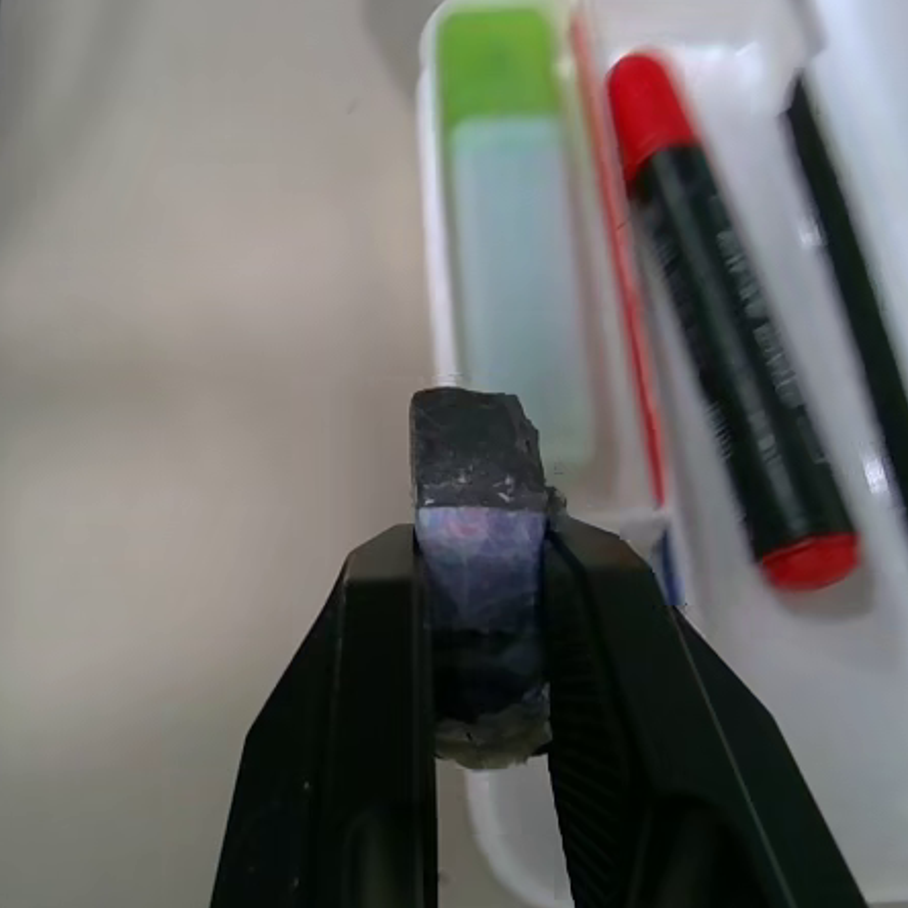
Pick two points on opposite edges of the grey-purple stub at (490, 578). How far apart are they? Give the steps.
True span ≈ 4.7 cm
Endpoints: (478, 392), (504, 766)
Apparent span = sqrt((504 - 478)^2 + (766 - 392)^2) = 375 px
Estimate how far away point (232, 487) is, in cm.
16.7
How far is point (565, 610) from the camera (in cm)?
7.8
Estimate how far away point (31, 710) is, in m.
0.152
